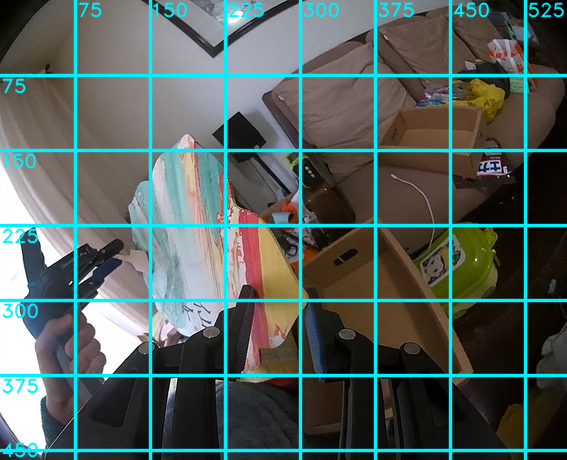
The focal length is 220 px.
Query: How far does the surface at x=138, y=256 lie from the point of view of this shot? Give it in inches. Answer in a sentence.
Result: Measured from the camera, the surface at x=138, y=256 is 10.3 in away.
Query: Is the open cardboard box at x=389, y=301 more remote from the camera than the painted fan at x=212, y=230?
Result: Yep.
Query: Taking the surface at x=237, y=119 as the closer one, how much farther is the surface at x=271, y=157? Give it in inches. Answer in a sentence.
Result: The depth of the surface at x=271, y=157 exceeds that of the surface at x=237, y=119 by 11.0 in.
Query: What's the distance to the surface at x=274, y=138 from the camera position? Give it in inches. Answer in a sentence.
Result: The surface at x=274, y=138 has a depth from the camera of 45.6 in.
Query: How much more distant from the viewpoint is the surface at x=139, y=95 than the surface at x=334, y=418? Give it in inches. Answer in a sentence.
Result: Seen from the camera, the surface at x=139, y=95 lies further off than the surface at x=334, y=418 by about 25.9 in.
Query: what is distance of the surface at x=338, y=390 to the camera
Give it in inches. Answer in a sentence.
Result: Measured from the camera, the surface at x=338, y=390 is 12.7 in away.
